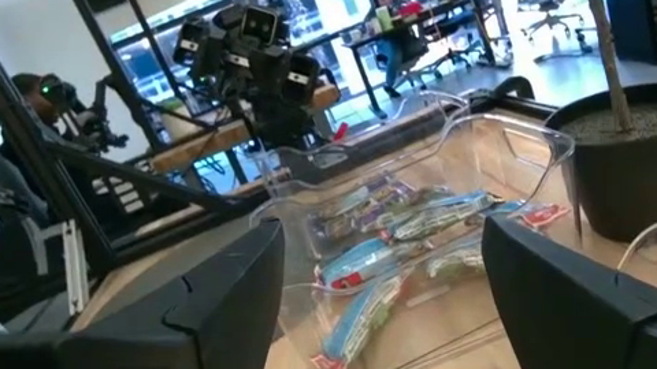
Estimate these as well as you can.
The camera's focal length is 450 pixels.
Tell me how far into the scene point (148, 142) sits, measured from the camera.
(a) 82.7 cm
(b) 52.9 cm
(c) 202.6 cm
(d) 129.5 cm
(c)
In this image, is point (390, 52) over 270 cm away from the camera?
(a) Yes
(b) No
(a)
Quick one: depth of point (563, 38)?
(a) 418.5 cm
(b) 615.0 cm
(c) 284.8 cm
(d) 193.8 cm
(a)
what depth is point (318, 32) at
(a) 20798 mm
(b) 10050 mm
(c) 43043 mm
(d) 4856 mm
(d)
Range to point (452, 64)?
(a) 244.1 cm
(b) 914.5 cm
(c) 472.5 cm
(c)
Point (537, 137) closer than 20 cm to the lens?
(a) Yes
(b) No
(b)
